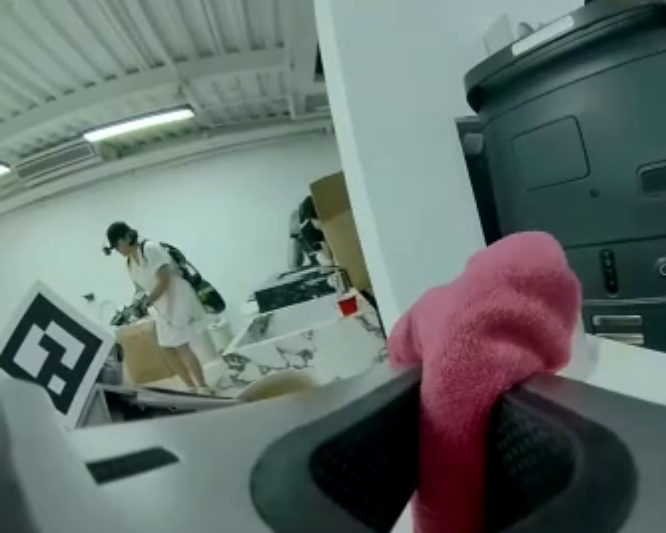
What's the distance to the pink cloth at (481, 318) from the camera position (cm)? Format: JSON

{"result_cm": 9}

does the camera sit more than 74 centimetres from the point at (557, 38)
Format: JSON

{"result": false}

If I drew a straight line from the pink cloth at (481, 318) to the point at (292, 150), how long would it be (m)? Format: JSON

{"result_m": 4.31}

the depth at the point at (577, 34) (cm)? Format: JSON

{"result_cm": 30}

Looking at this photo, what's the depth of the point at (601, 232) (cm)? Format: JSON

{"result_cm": 41}

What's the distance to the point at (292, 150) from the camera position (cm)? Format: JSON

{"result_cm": 405}

